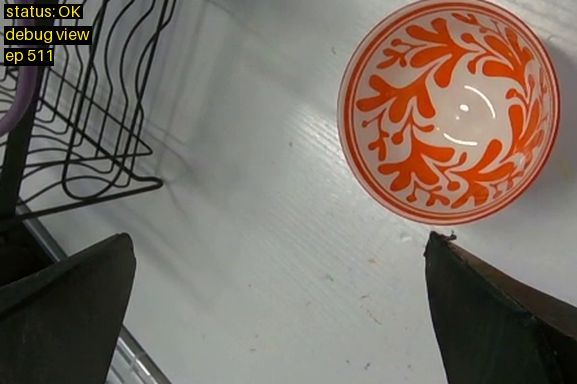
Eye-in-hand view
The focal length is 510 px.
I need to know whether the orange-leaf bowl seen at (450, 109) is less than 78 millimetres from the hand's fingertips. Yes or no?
No.
